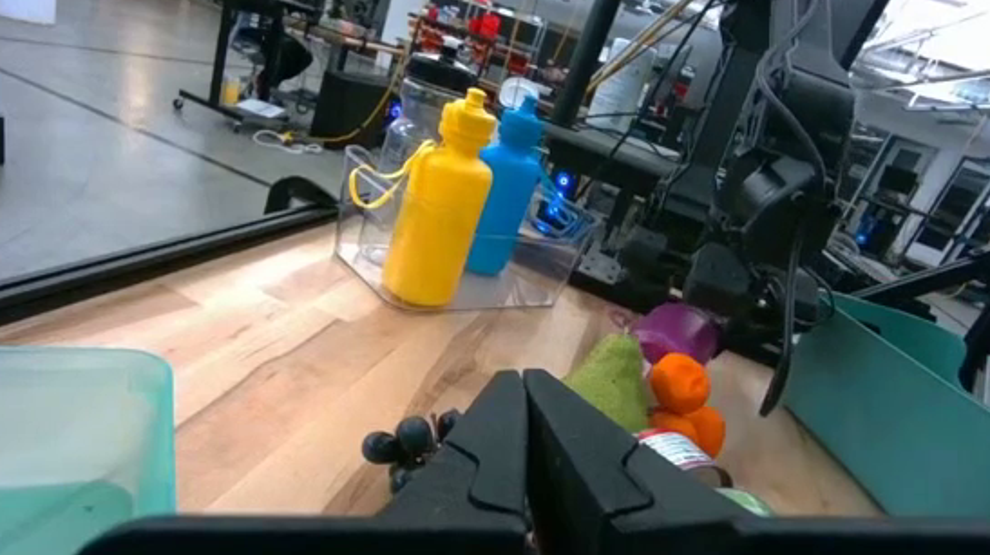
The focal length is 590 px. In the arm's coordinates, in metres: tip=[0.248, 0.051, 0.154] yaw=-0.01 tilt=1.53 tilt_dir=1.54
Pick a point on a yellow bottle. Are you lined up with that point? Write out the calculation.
Yellow bottle: at (451, 176)
Spot straight below the gripper: below the picture
Gap right in the picture: about -0.014 m
Gap up in the picture: about 0.383 m
Picture right, in the arm's axes = (cos(yaw), sin(yaw)) = (cos(-0.01), sin(-0.01)) = (1.000, -0.010)
Picture up, in the arm's axes = (-sin(yaw), cos(yaw)) = (0.010, 1.000)
Move = gap right * picture right + gap up * picture up = -0.014 * (1.000, -0.010) + 0.383 * (0.010, 1.000) = (-0.010, 0.383) m
Target = tip + move = (0.248, 0.051) + (-0.010, 0.383) = (0.238, 0.434) m
Length of the move = sqrt((-0.010)^2 + 0.383^2) = 0.383 m
Lined up (within 0.02 m)? 0.383 >= 0.02, so no
